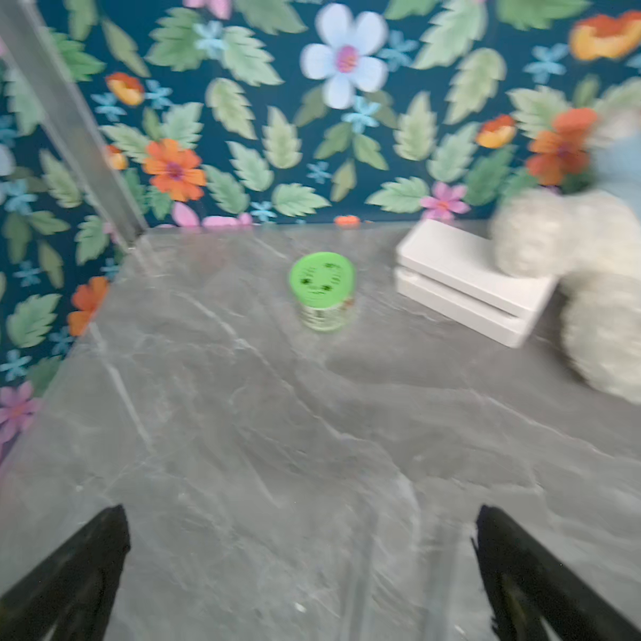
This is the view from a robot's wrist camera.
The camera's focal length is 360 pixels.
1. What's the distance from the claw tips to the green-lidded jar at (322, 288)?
From the fingertips, the distance to the green-lidded jar at (322, 288) comes to 284 mm.
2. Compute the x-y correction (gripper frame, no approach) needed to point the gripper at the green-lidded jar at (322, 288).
The in-plane displacement from the gripper axis to the green-lidded jar at (322, 288) amounts to 11 mm right and 50 mm down.
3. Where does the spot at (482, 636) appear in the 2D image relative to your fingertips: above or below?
In the 2D image, the spot at (482, 636) is below the fingertips.
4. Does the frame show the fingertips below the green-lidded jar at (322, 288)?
Yes.
